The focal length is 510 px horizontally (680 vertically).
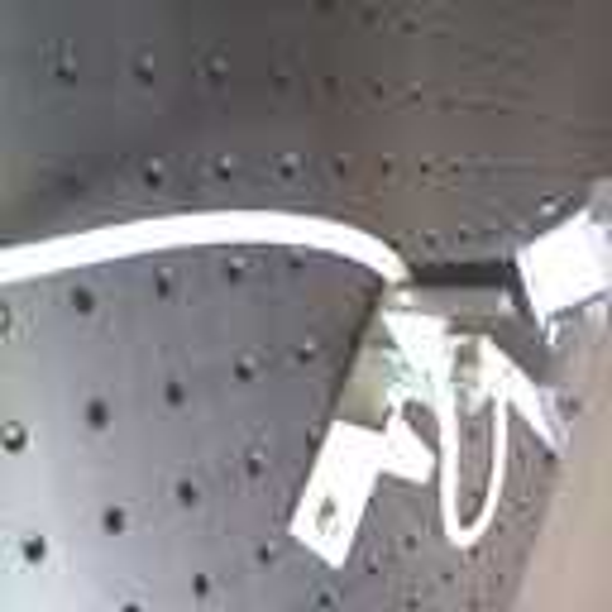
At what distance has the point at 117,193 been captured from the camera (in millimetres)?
142

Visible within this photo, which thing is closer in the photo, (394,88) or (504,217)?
(394,88)

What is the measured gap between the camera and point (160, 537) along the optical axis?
0.15m

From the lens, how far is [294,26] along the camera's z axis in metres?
0.18

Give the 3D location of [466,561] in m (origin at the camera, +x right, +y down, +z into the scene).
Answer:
(0.086, 0.100, 0.247)

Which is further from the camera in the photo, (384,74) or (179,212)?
(384,74)

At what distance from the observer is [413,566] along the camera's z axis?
8.74 inches

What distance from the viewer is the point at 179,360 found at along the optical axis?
0.15 meters

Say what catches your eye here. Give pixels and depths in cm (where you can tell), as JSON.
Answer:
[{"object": "cable", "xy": [193, 231]}, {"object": "fixture", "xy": [360, 466], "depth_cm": 19.6}]

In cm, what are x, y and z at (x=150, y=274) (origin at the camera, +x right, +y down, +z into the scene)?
(-4.6, -0.8, 14.9)

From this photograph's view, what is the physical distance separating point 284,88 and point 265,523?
4.60 inches

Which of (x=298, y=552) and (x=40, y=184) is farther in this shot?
(x=298, y=552)

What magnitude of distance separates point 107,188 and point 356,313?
0.331 feet

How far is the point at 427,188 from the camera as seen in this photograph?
0.736 ft

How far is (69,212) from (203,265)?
4.4cm

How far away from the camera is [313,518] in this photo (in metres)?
0.18

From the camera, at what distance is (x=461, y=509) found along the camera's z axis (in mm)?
243

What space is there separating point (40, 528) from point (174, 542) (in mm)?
43
